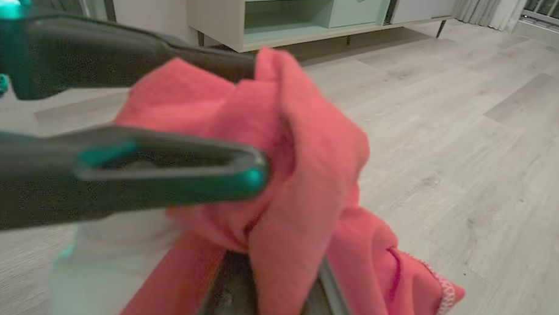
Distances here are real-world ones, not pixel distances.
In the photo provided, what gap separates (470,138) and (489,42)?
2.083 meters

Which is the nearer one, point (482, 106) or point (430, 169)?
point (430, 169)

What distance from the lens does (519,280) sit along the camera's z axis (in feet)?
2.358

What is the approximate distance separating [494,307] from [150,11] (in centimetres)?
156.7

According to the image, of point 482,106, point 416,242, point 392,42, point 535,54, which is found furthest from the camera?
point 535,54

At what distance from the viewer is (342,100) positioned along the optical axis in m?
1.381

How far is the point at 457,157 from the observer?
3.678ft

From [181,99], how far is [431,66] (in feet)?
7.077

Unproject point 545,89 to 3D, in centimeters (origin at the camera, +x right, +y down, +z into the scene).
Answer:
(167.3, -42.6, 191.1)

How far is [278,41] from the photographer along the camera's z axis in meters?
1.347

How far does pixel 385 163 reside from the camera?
1027mm

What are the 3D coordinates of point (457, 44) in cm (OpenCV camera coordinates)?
(146.0, -92.5, 251.3)

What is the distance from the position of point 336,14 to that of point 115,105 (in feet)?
3.719

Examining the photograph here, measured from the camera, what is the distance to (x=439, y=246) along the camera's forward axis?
2.521 feet

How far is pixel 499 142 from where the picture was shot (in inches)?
49.65

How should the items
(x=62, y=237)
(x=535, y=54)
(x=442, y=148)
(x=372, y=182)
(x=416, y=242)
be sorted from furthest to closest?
(x=535, y=54) > (x=442, y=148) > (x=372, y=182) > (x=416, y=242) > (x=62, y=237)

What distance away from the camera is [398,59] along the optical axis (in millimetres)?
1977

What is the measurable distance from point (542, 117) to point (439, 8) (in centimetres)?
114.0

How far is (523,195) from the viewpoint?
0.994 m

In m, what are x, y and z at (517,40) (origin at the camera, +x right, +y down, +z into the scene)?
(2.357, -1.153, 3.009)

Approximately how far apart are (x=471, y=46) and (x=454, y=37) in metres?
0.249

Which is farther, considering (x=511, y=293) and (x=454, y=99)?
(x=454, y=99)

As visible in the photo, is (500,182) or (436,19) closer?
(500,182)
